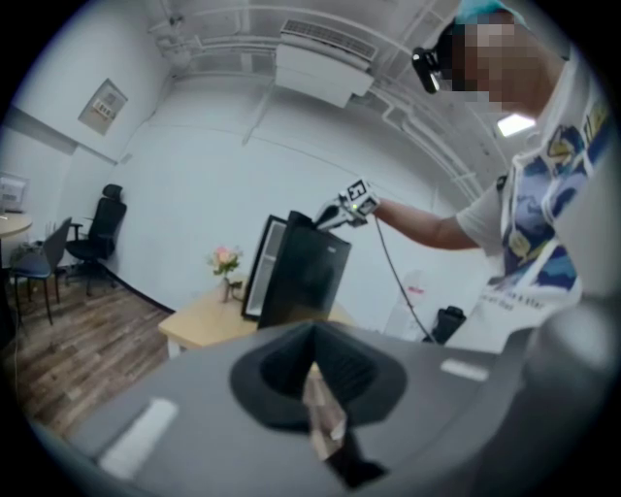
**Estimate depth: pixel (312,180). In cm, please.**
The camera is 144.3 cm from pixel (312,180).

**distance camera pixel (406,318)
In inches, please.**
Close to 56.6 in.

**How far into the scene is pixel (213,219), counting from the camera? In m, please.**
Depth: 1.268 m.

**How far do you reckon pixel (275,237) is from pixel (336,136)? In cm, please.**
They're about 163.3 cm apart.

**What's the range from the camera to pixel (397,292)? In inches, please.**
It's about 65.8 in away.

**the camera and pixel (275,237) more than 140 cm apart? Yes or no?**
No.

